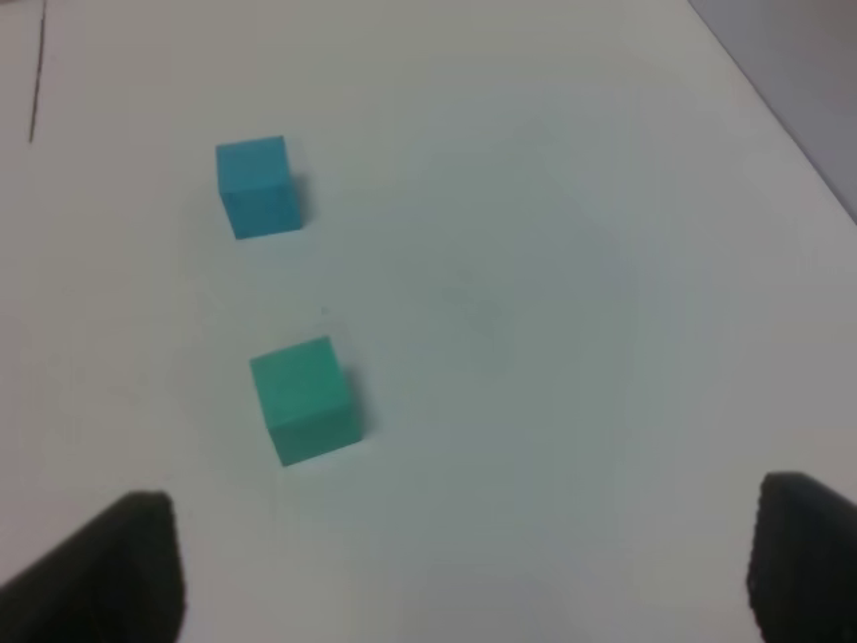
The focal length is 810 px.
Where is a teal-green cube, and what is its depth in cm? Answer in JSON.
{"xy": [305, 399], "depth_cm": 34.8}
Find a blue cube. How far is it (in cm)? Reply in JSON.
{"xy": [257, 185], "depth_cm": 43.2}
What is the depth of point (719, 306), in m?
0.428
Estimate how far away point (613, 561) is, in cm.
34.4
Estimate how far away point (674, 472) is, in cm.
36.9
